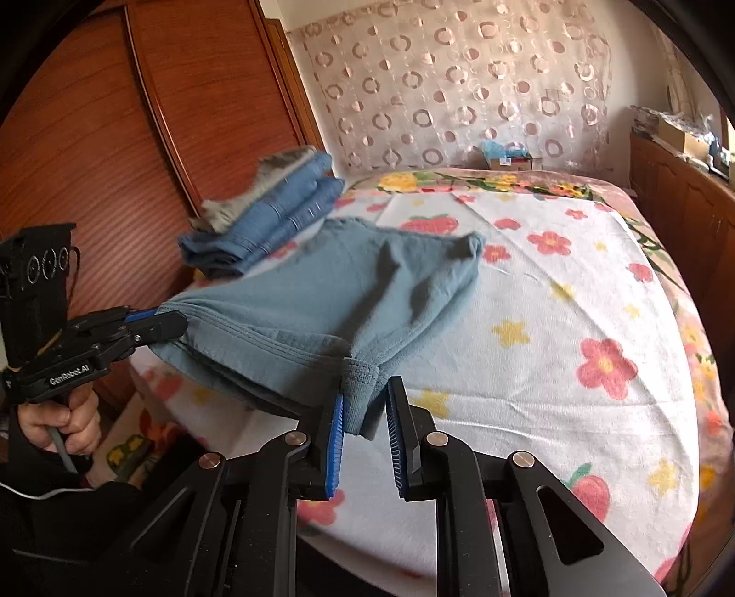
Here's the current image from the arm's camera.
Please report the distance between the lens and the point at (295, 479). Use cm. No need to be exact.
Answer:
7 centimetres or so.
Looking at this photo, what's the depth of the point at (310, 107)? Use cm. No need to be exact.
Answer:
Roughly 193 centimetres.
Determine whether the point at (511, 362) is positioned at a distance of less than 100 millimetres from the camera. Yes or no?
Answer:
no
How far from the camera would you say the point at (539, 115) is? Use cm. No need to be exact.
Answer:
It's roughly 132 centimetres from the lens.
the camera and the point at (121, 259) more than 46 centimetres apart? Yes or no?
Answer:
yes
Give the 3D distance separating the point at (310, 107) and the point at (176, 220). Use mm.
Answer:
Around 1823 millimetres.
